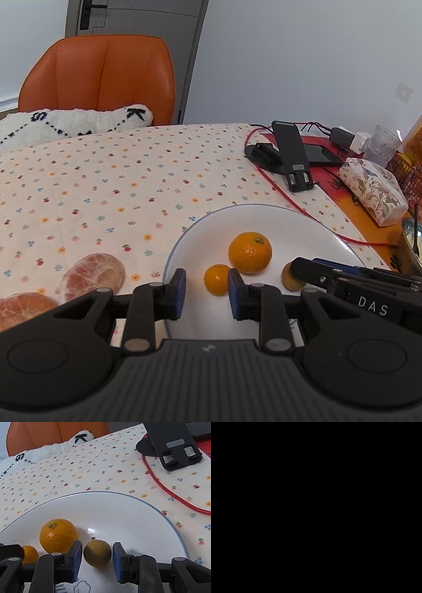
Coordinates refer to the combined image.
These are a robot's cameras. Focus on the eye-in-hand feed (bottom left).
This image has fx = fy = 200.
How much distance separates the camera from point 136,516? 175 millimeters
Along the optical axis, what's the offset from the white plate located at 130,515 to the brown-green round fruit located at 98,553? -42 millimeters
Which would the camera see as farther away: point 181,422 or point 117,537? point 181,422
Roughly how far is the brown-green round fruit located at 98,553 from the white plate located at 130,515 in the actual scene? 57 millimeters
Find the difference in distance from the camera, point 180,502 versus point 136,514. 36 millimeters
